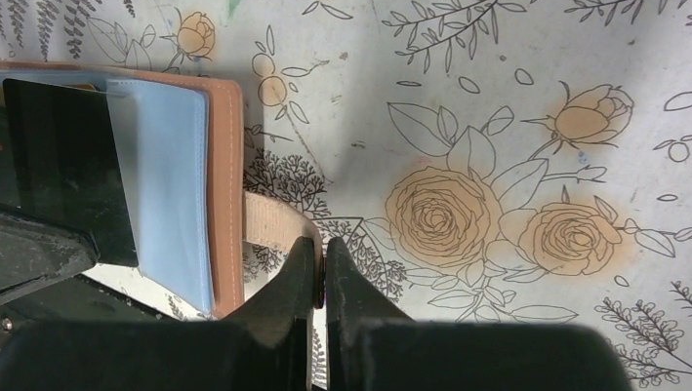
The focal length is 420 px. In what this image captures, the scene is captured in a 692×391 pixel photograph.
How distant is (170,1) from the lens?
161 millimetres

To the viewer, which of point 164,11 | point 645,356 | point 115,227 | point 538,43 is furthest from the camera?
point 115,227

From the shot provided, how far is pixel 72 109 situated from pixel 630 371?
233mm

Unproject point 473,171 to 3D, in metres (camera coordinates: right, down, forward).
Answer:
(0.042, -0.008, 0.142)

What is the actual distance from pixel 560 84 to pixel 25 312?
364 mm

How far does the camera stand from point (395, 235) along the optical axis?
161 millimetres

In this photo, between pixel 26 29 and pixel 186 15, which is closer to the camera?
pixel 186 15

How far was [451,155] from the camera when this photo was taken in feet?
0.468

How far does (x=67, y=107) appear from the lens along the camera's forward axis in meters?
0.170

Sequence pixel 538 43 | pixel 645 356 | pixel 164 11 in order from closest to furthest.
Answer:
pixel 538 43, pixel 645 356, pixel 164 11

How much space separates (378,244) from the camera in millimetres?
166

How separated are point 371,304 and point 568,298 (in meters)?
0.092

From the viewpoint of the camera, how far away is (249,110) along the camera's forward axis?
0.166m

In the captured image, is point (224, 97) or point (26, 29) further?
point (26, 29)

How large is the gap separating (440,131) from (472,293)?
2.44 inches

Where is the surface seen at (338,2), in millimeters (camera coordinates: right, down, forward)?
(-3, -63, 138)

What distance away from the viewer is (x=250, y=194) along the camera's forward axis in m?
0.161

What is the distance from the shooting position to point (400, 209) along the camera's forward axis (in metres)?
0.157

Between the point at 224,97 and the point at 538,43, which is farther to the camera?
the point at 224,97

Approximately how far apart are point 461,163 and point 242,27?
93mm

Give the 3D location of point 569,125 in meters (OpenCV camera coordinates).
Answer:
(0.065, -0.021, 0.127)

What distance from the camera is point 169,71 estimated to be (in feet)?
0.568

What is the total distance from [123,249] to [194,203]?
5.8 cm
